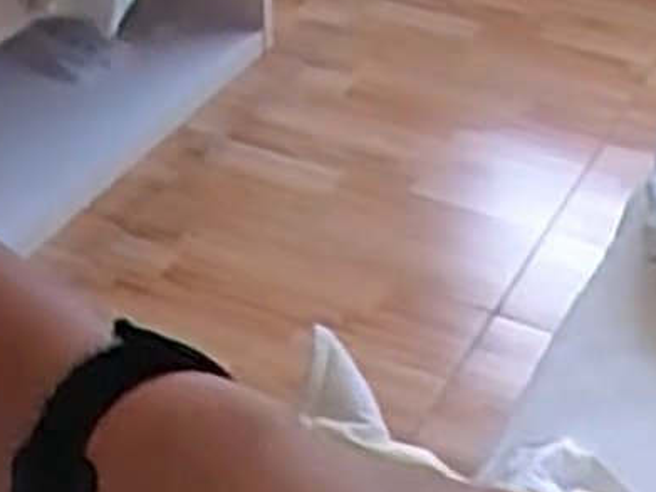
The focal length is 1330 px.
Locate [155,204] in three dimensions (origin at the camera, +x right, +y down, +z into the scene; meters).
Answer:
(-0.246, -0.060, 1.918)

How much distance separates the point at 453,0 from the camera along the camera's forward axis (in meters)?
2.100

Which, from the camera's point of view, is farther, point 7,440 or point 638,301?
point 638,301

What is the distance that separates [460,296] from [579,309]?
698mm

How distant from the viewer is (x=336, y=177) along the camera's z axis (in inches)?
74.90

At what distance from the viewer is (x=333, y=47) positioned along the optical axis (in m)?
2.038

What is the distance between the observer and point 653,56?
2.115 metres

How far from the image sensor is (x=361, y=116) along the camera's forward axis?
1957 millimetres

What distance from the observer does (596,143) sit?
2.056 metres

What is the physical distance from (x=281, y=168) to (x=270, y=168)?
0.048ft

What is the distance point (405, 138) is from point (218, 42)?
309mm

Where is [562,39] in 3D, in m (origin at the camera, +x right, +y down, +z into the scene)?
(0.384, -0.337, 2.145)

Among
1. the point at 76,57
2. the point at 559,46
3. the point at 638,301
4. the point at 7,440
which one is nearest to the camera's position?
the point at 7,440

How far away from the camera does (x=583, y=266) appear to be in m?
1.780

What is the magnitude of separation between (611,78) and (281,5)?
539mm

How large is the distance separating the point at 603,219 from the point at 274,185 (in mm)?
466

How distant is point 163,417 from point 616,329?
830 mm

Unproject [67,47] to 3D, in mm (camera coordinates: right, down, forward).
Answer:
(-378, -289, 1956)

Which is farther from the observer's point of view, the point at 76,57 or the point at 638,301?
the point at 76,57

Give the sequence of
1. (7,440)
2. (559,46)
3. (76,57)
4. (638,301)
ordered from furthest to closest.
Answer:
(559,46), (76,57), (638,301), (7,440)

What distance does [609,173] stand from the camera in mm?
2013

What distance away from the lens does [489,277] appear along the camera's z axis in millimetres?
1803

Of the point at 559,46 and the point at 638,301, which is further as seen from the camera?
the point at 559,46
